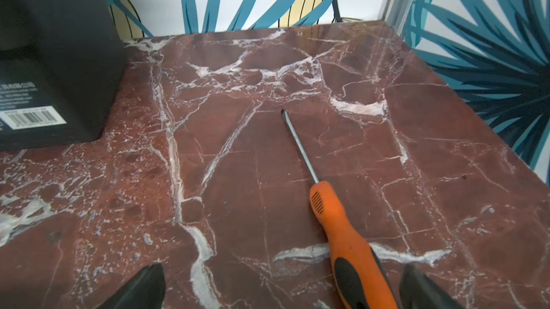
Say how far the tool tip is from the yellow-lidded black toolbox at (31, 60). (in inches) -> 8.2 inches.
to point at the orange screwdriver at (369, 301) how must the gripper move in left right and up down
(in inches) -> Right by 2.0 inches and down by 1.9 inches.
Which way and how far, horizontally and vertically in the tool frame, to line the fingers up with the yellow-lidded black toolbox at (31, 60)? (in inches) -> Left by 6.7 inches and up by 2.3 inches.
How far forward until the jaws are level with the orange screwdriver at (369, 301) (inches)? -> 0.8 inches.
